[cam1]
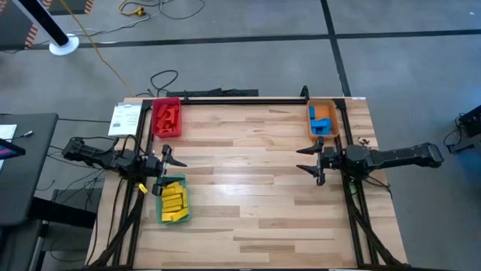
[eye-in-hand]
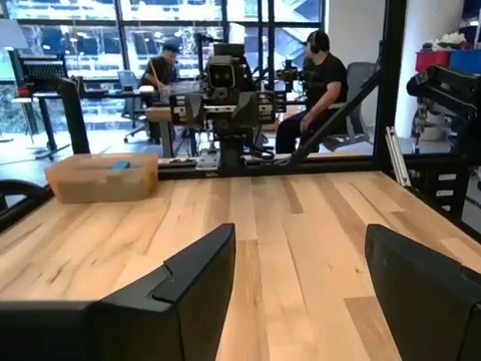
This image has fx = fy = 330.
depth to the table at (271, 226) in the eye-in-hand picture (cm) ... 53.1
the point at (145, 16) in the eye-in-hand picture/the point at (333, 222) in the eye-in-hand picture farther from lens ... point at (145, 16) in the eye-in-hand picture
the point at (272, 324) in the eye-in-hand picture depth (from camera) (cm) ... 33.3
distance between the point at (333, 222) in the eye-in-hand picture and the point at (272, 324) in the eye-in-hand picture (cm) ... 24.7
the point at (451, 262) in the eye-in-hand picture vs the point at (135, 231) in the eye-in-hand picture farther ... point at (135, 231) in the eye-in-hand picture
